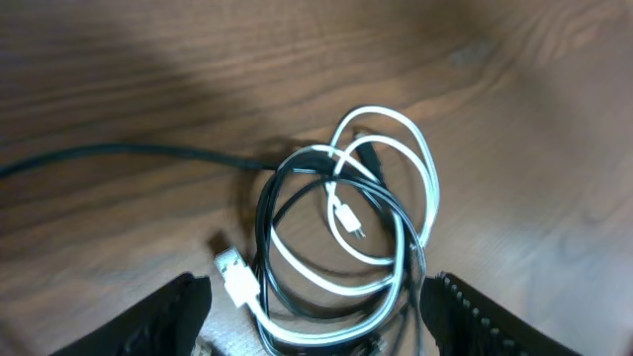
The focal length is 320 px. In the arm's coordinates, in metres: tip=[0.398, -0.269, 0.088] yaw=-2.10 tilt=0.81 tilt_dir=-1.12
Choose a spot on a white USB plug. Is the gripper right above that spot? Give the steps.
White USB plug: at (234, 269)
Going straight down, the gripper lands at: (239, 270)
Gap right in the picture ≈ -0.002 m
Gap up in the picture ≈ 0.000 m
Picture right, in the arm's axes = (cos(yaw), sin(yaw)) = (cos(-2.10), sin(-2.10)) = (-0.505, -0.863)
Picture up, in the arm's axes = (-sin(yaw), cos(yaw)) = (0.863, -0.505)
Move = gap right * picture right + gap up * picture up = -0.002 * (-0.505, -0.863) + 0.000 * (0.863, -0.505) = (0.001, 0.002) m
Goal = tip + move = (0.398, -0.269) + (0.001, 0.002) = (0.399, -0.267) m
Distance to move = sqrt(0.001^2 + 0.002^2) = 0.002 m
Lined up (within 0.02 m)? 0.002 < 0.02, so yes
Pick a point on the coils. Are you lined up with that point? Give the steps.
Coils: at (336, 237)
Going straight down, the gripper lands at: (239, 270)
Gap right in the picture ≈ 0.067 m
Gap up in the picture ≈ 0.017 m
Picture right, in the arm's axes = (cos(yaw), sin(yaw)) = (cos(-2.10), sin(-2.10)) = (-0.505, -0.863)
Picture up, in the arm's axes = (-sin(yaw), cos(yaw)) = (0.863, -0.505)
Move = gap right * picture right + gap up * picture up = 0.067 * (-0.505, -0.863) + 0.017 * (0.863, -0.505) = (-0.019, -0.066) m
Goal = tip + move = (0.398, -0.269) + (-0.019, -0.066) = (0.379, -0.335) m
Distance to move = sqrt((-0.019)^2 + (-0.066)^2) = 0.069 m
Lined up (within 0.02 m)? 0.069 >= 0.02, so no
